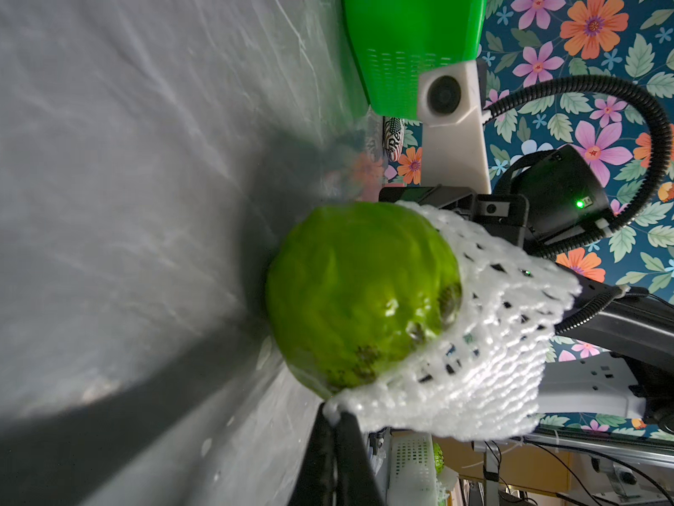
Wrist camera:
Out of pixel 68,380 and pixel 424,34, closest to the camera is pixel 68,380.
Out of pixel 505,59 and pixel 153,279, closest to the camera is pixel 153,279.
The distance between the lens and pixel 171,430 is 2.8 inches.
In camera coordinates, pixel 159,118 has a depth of 2.5 inches.
